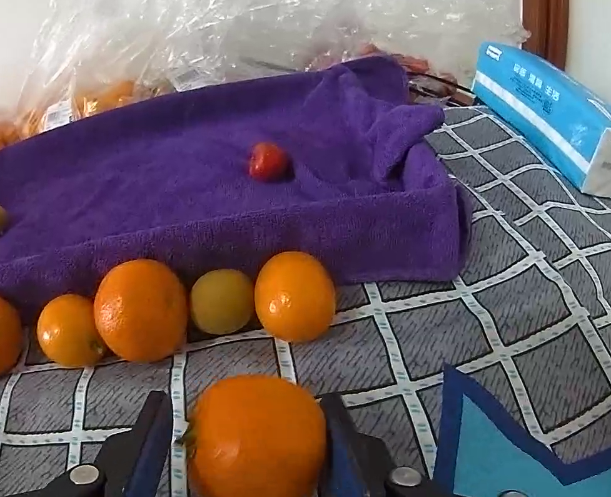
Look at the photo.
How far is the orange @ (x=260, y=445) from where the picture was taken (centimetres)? 8 cm.
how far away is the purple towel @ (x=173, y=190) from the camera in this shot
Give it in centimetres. 23 cm.
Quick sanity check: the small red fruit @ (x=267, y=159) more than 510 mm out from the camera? No.
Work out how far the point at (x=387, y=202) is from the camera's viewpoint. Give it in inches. 6 in.
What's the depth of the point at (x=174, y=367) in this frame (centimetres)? 14 cm.
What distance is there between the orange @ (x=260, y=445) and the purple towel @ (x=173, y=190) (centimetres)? 19 cm.
